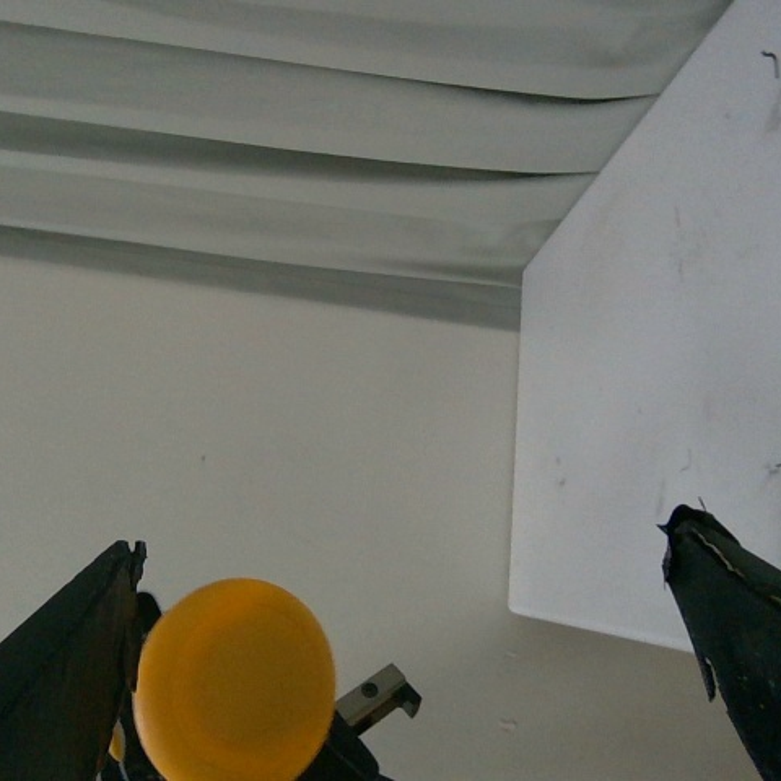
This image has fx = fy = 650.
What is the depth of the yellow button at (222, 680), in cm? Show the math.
Actual size ≈ 3.4 cm
Opposite edges: (139, 680), (334, 680)
Apparent size = 334 − 139 = 195 px
Distance = focal length × actual size ÷ apparent size = 650 × 3.4 ÷ 195 = 11.3 cm
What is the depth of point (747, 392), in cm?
43.1
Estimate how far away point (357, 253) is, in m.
0.882
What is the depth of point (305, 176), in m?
0.709
